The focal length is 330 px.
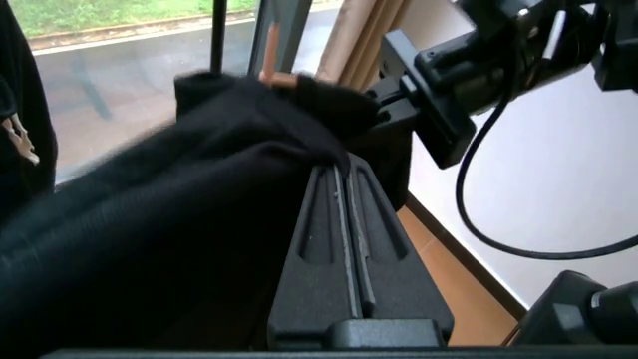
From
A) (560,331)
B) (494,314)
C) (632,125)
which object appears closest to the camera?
(560,331)

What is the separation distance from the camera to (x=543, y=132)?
114.9 centimetres

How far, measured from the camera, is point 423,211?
68.75 inches

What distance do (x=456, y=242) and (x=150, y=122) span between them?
1524mm

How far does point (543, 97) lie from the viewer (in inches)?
43.79

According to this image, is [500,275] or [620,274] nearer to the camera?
[620,274]

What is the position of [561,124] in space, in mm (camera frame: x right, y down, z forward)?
(834, -185, 1094)

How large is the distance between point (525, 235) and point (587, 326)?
101.8 cm

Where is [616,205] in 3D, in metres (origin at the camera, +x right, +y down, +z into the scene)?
(0.984, 0.091, 1.053)

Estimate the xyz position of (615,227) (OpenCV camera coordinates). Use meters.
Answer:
(1.007, 0.168, 1.080)

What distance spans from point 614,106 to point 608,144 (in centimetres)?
11.9

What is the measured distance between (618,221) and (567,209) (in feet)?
0.459

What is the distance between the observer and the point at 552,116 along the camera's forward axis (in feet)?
3.641

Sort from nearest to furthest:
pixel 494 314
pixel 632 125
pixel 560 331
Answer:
pixel 560 331 → pixel 632 125 → pixel 494 314

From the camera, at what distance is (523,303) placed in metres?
1.438

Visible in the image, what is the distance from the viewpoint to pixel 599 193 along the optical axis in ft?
3.530

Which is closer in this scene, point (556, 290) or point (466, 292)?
point (556, 290)

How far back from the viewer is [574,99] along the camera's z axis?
41.07 inches

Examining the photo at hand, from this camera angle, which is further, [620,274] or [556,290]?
[620,274]

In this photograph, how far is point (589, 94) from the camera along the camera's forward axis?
100.6cm

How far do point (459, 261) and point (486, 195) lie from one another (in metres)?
0.415

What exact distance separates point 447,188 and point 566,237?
52.1 cm

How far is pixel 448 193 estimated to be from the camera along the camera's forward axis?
5.239ft
